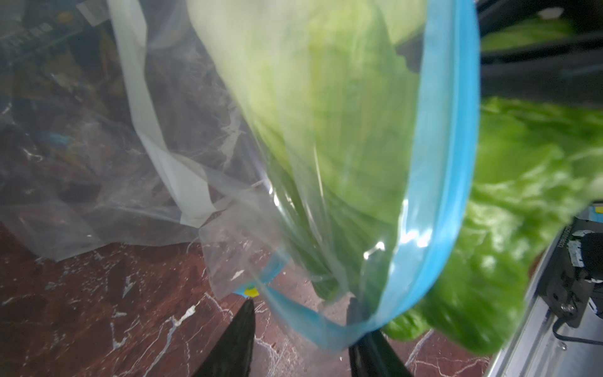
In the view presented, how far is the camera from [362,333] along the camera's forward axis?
7.2 cm

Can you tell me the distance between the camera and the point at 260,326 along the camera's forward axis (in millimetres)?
209

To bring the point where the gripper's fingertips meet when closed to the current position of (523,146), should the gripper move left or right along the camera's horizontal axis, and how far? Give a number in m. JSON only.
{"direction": "right", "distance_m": 0.056}

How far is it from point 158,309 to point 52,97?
208mm

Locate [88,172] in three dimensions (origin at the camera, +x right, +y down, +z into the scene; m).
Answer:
(-0.196, -0.013, 0.194)

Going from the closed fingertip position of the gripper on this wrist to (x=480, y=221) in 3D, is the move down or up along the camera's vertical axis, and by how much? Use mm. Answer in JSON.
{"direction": "up", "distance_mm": 42}

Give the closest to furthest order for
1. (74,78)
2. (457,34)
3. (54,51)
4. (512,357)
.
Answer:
(457,34)
(54,51)
(74,78)
(512,357)

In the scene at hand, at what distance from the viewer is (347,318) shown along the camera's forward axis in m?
0.085

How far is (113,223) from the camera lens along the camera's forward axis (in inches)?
7.59

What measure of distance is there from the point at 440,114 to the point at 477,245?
37 millimetres

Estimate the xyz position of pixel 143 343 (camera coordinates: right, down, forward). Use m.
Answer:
(-0.139, 0.129, 0.185)

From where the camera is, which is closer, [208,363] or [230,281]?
[208,363]

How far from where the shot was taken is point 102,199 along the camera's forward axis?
19.3cm

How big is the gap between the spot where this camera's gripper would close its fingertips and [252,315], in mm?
22

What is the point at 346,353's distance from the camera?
225mm

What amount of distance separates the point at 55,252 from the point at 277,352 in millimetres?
215

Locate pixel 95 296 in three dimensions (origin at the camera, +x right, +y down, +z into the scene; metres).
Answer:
(-0.178, 0.088, 0.182)

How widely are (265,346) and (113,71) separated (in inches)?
11.71

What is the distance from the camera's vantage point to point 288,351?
21.2cm

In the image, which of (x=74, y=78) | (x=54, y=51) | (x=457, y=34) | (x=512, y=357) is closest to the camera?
(x=457, y=34)

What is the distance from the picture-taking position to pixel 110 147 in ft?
0.659

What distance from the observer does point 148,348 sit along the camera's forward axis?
0.609 ft

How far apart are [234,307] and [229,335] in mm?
154

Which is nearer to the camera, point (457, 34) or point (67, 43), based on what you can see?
point (457, 34)

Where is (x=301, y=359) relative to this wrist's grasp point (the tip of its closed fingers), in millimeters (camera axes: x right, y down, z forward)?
(1, 113, 119)

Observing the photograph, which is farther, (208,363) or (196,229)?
(196,229)

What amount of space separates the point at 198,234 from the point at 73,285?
104mm
